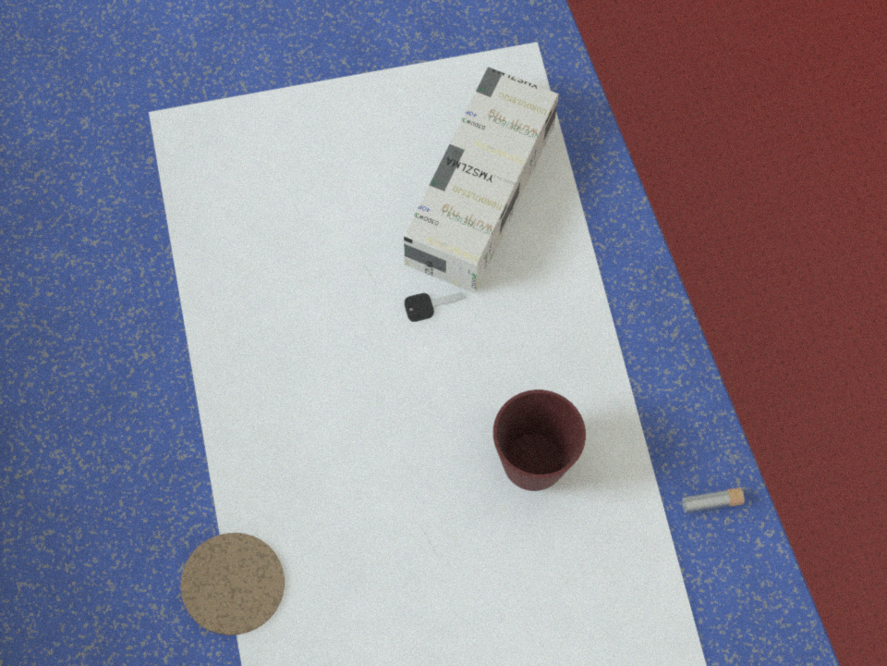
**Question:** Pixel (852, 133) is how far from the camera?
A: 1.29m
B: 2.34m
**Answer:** B

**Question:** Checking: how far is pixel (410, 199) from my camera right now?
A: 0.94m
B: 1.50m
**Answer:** B

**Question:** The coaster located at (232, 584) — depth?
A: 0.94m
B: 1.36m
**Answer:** B

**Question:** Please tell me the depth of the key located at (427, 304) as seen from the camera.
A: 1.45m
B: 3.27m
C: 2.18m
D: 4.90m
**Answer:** A

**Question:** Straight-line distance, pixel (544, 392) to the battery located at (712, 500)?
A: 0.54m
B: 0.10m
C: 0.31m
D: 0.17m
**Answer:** D

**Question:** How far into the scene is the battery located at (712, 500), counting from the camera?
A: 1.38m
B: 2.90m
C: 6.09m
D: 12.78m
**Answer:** A

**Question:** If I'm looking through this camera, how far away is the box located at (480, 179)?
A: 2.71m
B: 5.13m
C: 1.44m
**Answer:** C

